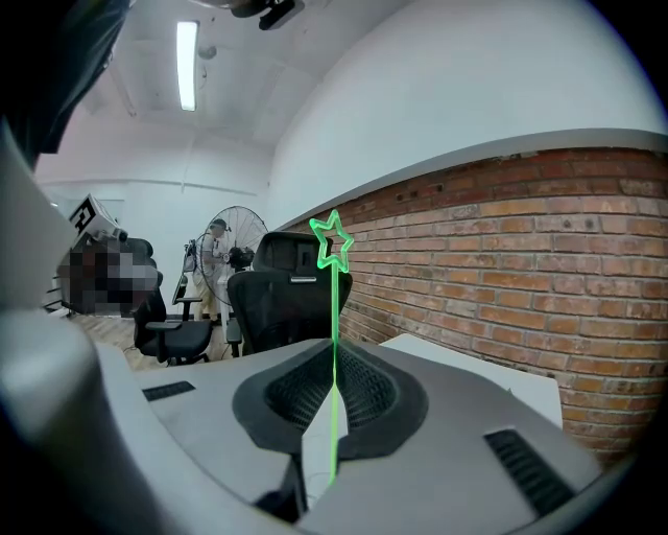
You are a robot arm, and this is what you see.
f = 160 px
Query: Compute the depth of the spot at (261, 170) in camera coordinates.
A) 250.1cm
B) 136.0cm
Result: A)
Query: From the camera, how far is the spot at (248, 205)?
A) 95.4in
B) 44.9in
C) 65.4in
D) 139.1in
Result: A)
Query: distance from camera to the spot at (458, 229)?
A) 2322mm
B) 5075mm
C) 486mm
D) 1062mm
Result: C)
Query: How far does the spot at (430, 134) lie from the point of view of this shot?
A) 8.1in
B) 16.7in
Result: B)
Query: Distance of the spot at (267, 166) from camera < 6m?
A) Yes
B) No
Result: A)
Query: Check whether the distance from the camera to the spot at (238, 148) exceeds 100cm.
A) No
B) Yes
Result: B)
